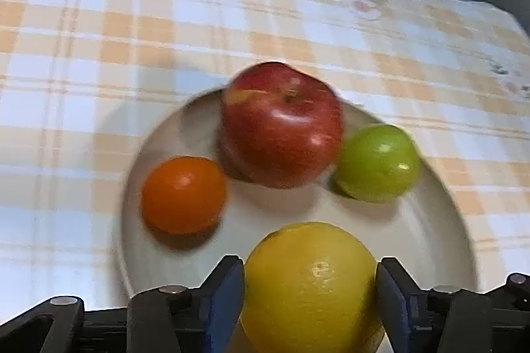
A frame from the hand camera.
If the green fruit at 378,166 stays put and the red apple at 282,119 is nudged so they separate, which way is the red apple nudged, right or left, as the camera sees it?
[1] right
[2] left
[2]
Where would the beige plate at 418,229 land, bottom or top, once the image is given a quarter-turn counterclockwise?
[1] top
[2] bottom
[1]
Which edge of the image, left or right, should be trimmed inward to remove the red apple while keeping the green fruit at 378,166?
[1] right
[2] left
[2]
